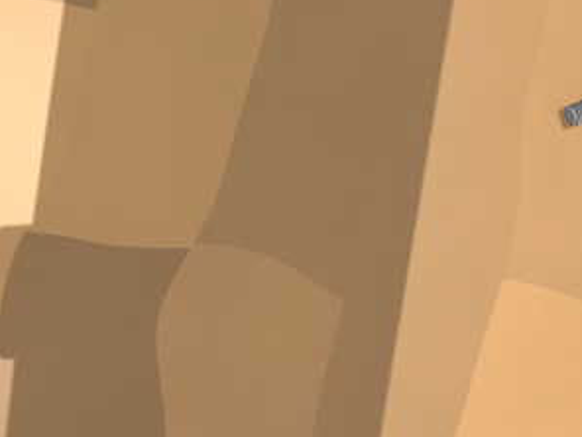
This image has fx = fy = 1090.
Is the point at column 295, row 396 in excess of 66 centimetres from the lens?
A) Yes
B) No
B
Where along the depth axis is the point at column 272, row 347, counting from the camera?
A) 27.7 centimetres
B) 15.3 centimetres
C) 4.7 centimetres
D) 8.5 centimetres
A
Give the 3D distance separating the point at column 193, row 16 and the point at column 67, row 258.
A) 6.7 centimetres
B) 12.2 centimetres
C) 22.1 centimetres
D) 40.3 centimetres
A
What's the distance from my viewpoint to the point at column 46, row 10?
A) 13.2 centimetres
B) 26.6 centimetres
B
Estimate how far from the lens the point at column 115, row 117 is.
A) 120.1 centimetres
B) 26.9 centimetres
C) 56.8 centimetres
B
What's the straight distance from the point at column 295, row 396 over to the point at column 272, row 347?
1.4 centimetres
